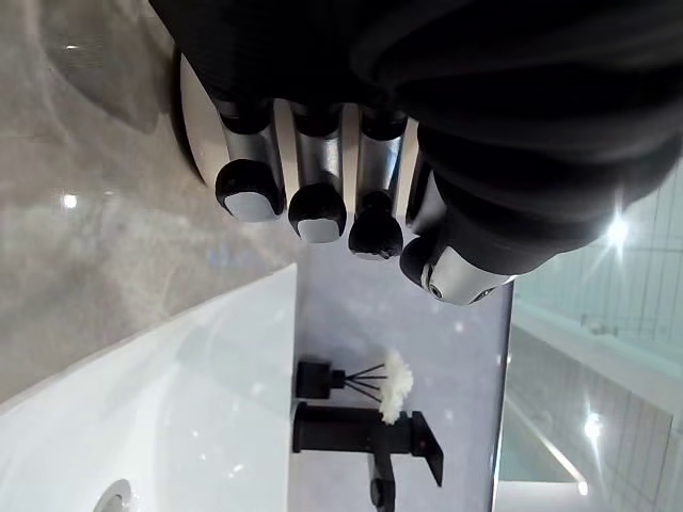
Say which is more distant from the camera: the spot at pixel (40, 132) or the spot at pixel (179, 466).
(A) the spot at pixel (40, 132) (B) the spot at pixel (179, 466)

(B)

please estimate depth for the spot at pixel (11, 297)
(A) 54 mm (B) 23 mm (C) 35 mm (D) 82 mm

(D)

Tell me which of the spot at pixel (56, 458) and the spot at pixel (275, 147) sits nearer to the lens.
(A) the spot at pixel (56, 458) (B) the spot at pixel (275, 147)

(B)

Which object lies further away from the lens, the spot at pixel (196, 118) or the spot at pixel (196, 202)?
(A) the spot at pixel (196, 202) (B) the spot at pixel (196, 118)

(A)

